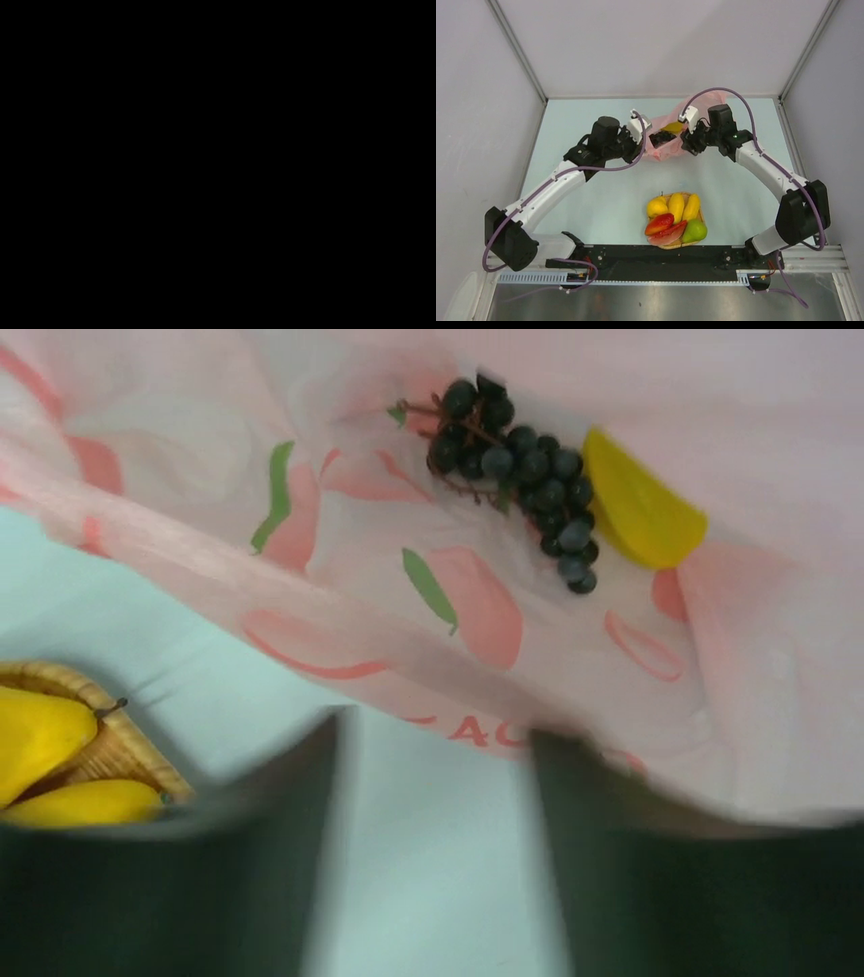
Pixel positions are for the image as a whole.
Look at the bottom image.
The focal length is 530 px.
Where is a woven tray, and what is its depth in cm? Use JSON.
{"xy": [102, 752], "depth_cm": 28.4}
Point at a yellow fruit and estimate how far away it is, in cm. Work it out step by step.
Position in the image: (647, 516)
Endpoints: (584, 467), (688, 553)
Size in the image = sqrt((688 - 584)^2 + (553 - 467)^2) = 135 px
Actual size: about 8.3 cm
Distance = focal length * actual size / size in the image = 530 * 8.3 / 135 = 32.6 cm
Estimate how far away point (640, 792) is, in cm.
9.0
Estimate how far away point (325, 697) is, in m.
0.32
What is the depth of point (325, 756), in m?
0.11
